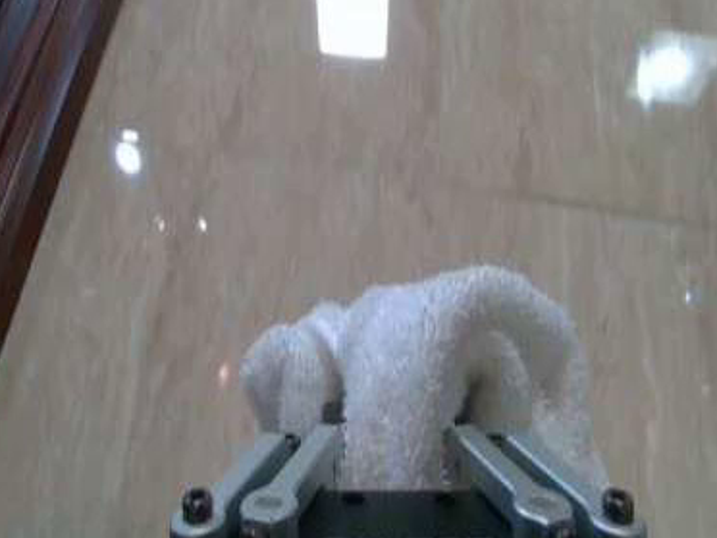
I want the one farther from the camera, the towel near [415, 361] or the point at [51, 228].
point at [51, 228]
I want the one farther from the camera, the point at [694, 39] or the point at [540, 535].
point at [694, 39]
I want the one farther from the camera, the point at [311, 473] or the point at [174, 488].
point at [174, 488]
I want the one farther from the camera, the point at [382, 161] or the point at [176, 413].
point at [382, 161]
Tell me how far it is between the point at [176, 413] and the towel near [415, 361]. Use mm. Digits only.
224
